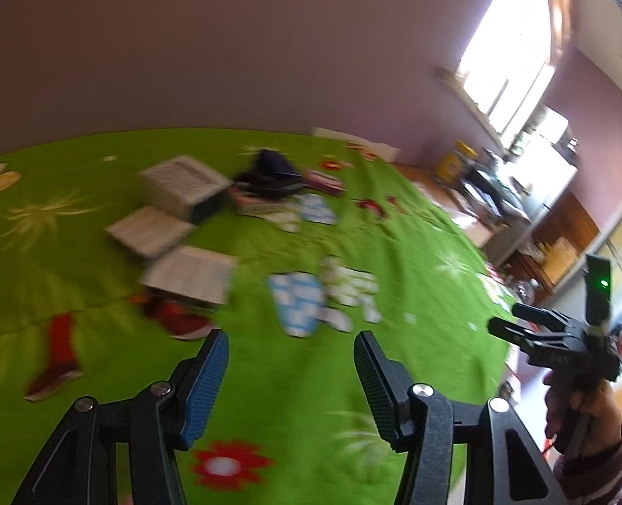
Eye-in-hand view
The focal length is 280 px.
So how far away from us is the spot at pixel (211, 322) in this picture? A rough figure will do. 143 mm
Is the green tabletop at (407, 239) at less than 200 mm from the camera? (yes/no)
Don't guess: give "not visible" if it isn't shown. no
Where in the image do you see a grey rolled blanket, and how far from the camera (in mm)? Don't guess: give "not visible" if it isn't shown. not visible
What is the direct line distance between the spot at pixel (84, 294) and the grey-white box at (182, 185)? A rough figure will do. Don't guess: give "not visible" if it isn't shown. 100 mm
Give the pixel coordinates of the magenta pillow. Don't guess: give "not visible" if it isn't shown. not visible
